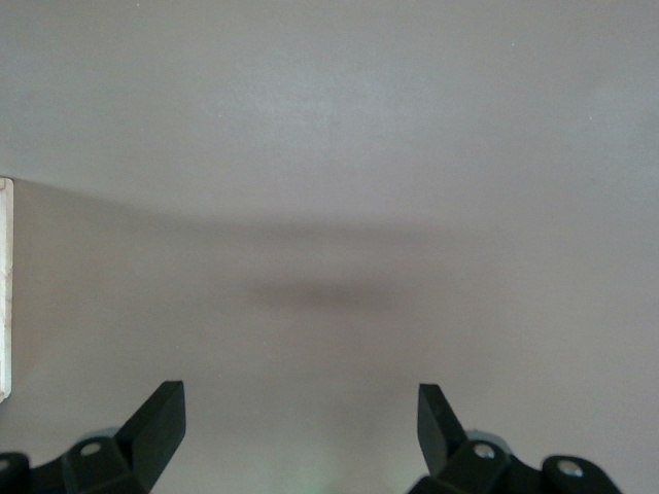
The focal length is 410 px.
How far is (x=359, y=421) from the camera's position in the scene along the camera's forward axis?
0.628 metres

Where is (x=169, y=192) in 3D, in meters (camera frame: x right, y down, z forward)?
(-0.219, -0.067, 0.538)

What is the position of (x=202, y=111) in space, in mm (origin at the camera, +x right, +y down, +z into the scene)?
(-168, -167, 516)

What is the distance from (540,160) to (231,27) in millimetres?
423

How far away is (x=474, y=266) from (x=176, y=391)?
19.74 inches

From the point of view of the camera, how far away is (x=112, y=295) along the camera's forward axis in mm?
573

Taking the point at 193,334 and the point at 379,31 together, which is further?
the point at 193,334

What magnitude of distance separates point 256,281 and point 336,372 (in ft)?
0.592

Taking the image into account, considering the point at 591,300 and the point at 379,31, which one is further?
the point at 591,300

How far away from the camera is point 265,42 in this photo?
499 millimetres

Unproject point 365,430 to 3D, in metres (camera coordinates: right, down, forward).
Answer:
(0.045, 0.289, 0.633)

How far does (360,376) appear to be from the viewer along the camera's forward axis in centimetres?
61.0

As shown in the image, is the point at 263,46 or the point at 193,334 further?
the point at 193,334

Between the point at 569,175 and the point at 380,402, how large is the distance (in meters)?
0.418

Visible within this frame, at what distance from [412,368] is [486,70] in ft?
1.383

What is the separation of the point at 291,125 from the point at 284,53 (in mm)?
85

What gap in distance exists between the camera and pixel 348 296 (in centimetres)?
58.1

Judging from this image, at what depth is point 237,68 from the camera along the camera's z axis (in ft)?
1.657

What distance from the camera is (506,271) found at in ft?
1.876

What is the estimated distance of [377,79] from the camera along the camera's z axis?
510 millimetres

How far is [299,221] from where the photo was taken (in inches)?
21.76
